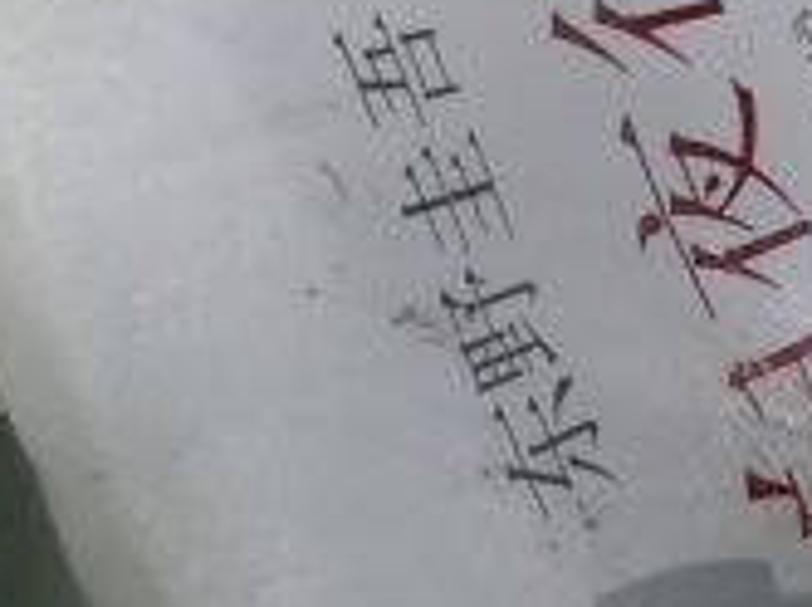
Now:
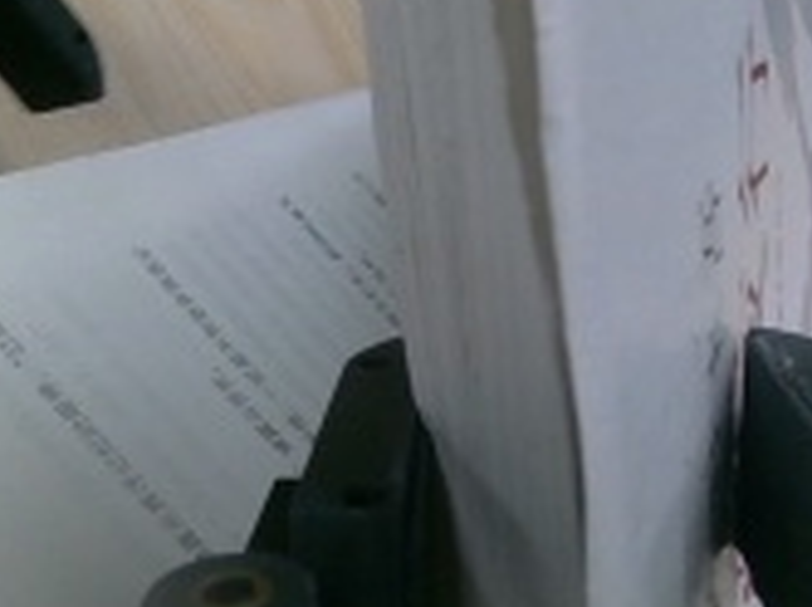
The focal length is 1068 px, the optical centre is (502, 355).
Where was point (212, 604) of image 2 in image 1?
on the gripper
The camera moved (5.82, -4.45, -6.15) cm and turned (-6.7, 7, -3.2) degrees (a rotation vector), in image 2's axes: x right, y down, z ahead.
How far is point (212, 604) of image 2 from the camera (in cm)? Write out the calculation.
In image 1: it moves with the camera, so can't triangulate
Depth ≈ 6.6 cm
